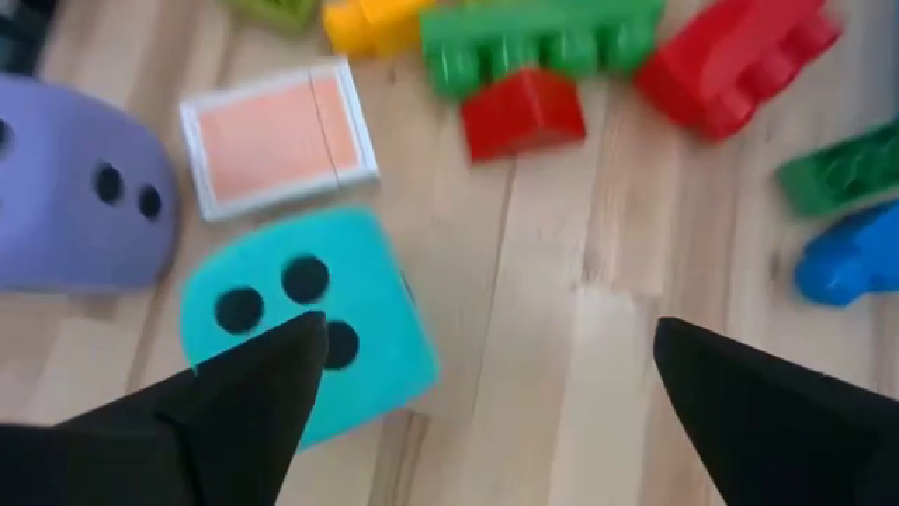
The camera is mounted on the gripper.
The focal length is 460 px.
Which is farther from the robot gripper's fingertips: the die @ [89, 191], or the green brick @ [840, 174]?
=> the green brick
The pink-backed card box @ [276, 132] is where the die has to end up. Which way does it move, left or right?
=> right
